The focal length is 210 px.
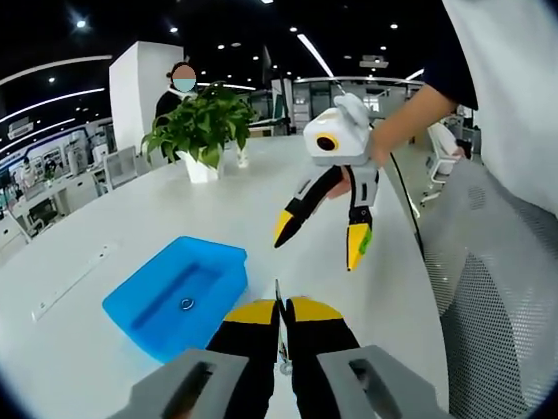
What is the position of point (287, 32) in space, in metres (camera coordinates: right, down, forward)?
(0.151, -3.330, 2.943)

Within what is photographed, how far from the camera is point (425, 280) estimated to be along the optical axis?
22.5 centimetres

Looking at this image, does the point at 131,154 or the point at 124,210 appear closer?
the point at 124,210

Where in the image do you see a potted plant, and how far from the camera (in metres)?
[201,129], 0.571 metres

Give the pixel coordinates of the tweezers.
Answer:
(277,302)

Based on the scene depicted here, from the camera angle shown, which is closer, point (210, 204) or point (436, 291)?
point (436, 291)

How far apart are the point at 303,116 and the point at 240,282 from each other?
20.224 feet

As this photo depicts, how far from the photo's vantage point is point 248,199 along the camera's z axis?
53.7 cm

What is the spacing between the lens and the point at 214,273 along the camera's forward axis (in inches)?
11.43

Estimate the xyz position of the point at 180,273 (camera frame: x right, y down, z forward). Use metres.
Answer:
(-0.149, 0.098, 0.286)

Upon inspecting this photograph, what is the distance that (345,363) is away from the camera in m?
0.05

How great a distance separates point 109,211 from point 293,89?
6076mm

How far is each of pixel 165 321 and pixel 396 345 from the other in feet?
0.87

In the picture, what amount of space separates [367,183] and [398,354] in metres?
0.20

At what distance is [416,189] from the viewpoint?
7.407 feet

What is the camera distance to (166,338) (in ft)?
0.61

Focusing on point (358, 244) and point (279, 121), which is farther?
point (279, 121)

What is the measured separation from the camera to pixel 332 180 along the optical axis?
0.27m

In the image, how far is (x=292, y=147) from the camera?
119.7cm
